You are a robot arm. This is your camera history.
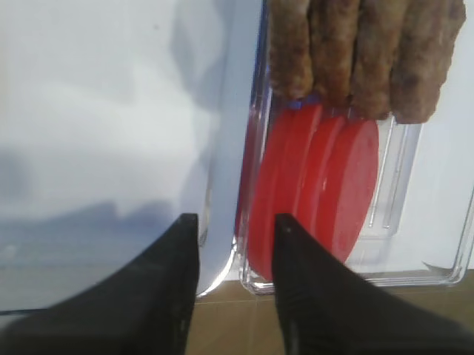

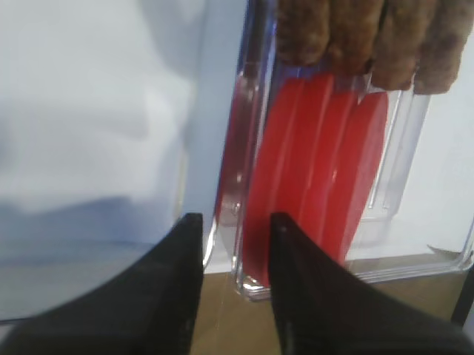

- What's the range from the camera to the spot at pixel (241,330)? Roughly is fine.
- Around 21 cm.
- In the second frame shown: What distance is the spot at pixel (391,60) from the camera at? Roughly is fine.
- Around 12 cm.
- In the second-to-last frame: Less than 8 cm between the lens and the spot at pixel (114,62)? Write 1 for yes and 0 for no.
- 0
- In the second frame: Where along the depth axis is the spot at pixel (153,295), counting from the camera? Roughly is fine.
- Around 7 cm.
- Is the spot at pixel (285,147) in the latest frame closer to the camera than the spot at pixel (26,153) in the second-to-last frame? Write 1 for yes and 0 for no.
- 1
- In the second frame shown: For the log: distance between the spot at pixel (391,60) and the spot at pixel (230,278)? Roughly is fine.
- Around 13 cm.
